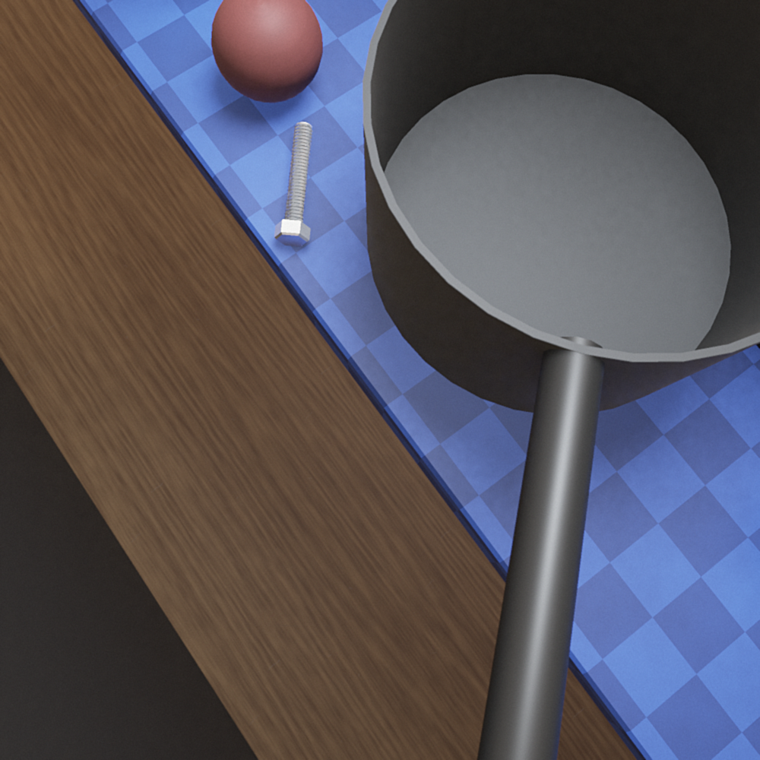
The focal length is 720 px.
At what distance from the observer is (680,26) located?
1.125 feet

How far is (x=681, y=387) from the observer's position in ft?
1.19

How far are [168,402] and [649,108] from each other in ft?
2.91

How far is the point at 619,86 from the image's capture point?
0.39 metres

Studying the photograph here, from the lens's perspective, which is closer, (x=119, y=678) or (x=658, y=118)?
(x=658, y=118)

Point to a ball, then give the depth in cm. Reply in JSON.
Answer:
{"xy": [267, 47], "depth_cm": 34.5}

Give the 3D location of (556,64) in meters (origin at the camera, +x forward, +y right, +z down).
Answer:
(0.391, 0.096, -0.171)

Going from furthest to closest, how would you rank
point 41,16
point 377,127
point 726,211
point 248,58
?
point 41,16
point 726,211
point 248,58
point 377,127

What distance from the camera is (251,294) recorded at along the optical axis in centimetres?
116.6

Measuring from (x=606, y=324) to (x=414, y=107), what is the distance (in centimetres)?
14.8

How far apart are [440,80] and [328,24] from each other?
3.30 inches

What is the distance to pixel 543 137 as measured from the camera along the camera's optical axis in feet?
1.28

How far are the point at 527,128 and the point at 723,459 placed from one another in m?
0.20

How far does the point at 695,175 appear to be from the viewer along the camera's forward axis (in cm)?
38.7

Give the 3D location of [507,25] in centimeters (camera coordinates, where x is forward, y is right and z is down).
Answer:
(35.7, 6.3, -17.5)

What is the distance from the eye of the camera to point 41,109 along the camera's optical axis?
4.043ft

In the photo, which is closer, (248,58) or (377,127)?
(377,127)

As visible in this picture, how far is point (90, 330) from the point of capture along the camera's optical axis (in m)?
1.14
